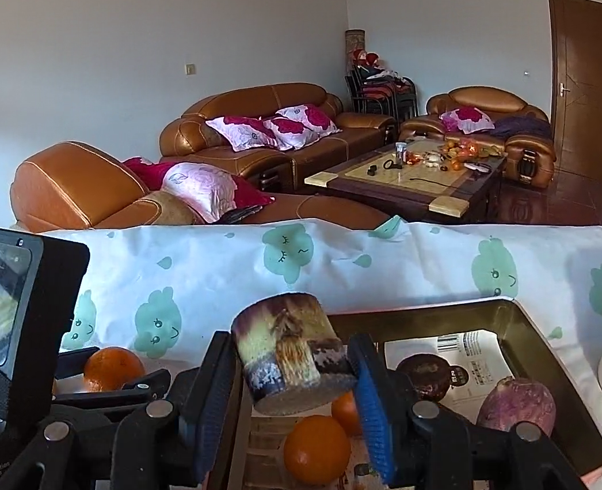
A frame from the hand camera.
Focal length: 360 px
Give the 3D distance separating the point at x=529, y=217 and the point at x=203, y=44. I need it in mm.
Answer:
Best guess: 2994 mm.
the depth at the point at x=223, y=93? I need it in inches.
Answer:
The point at x=223, y=93 sits about 112.3 in away.
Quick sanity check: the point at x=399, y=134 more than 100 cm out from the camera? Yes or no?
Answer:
yes
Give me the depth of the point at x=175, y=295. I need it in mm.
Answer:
The point at x=175, y=295 sits about 282 mm away.
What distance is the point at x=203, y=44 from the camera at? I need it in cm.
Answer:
255.5 cm or so.
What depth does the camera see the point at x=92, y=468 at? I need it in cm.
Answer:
Roughly 5.7 cm.
